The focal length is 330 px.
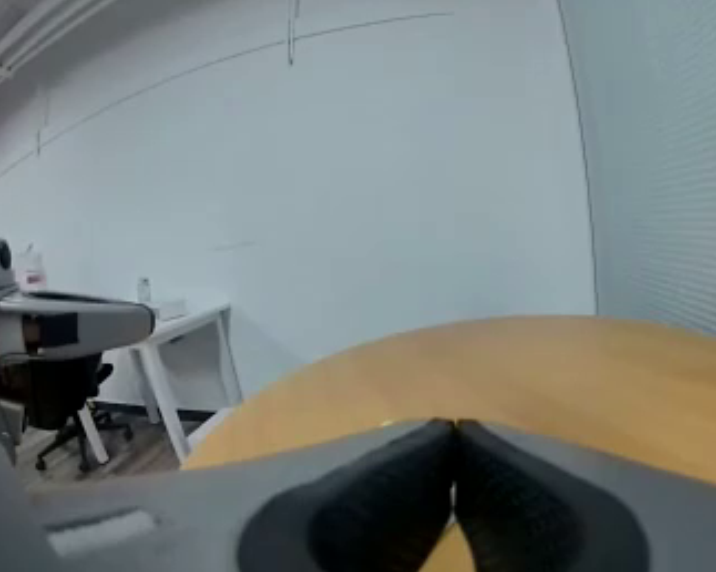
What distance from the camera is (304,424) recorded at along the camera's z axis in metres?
0.565

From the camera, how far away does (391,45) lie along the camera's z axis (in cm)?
155.6

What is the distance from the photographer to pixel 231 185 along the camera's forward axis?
1918 mm

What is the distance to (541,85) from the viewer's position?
1.314 metres

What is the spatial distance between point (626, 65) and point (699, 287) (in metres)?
0.721

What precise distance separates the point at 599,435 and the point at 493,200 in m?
1.349

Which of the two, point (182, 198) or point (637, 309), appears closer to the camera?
point (637, 309)

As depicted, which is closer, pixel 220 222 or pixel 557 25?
pixel 557 25

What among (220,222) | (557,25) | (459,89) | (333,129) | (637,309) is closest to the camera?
(637,309)

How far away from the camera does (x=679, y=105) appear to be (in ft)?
1.621

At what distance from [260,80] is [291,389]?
1799 millimetres

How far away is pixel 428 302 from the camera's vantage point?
1.680 metres

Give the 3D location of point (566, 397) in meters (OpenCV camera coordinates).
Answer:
(0.313, 0.185, 0.445)

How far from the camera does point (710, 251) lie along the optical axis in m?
0.484

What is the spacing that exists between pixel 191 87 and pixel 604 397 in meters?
2.514

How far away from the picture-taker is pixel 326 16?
1636 mm

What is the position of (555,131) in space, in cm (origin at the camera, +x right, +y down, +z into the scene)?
(88.5, -72.1, 126.2)

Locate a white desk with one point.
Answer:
(178, 335)
